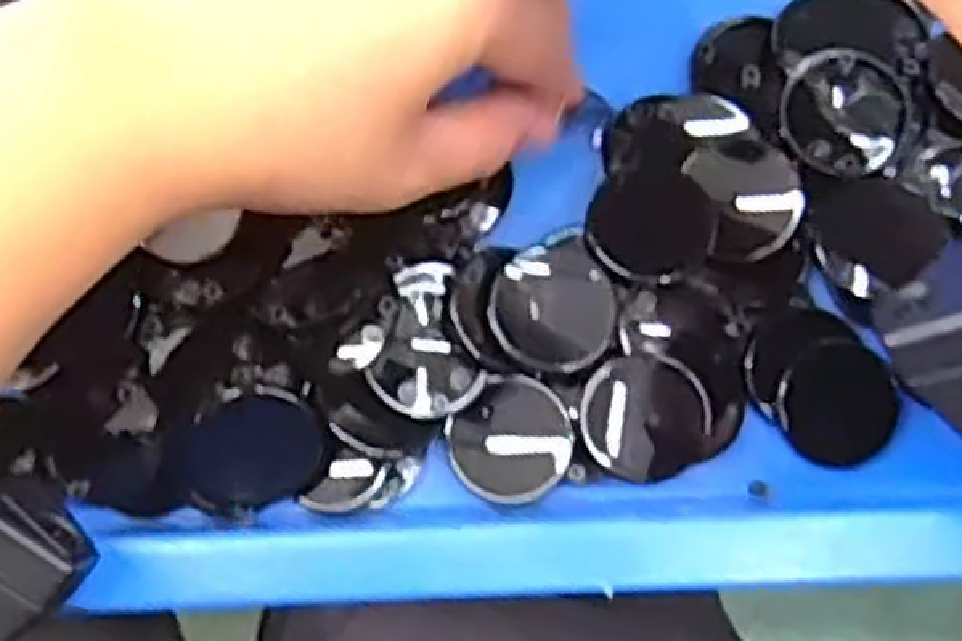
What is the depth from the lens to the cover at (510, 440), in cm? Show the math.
Edges: (446, 439), (575, 439)
Real size across the view: about 3.8 cm
Size in the image = 575 - 446 = 129 px
Focal length: about 1220 px
Distance from the camera = focal length * real size / size in the image = 1220 * 3.8 / 129 = 35.9 cm
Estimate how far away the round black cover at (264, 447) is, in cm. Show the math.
Edges: (182, 455), (329, 455)
Real size across the view: about 4.4 cm
Size in the image = 329 - 182 = 147 px
Distance from the camera = focal length * real size / size in the image = 1220 * 4.4 / 147 = 36.5 cm
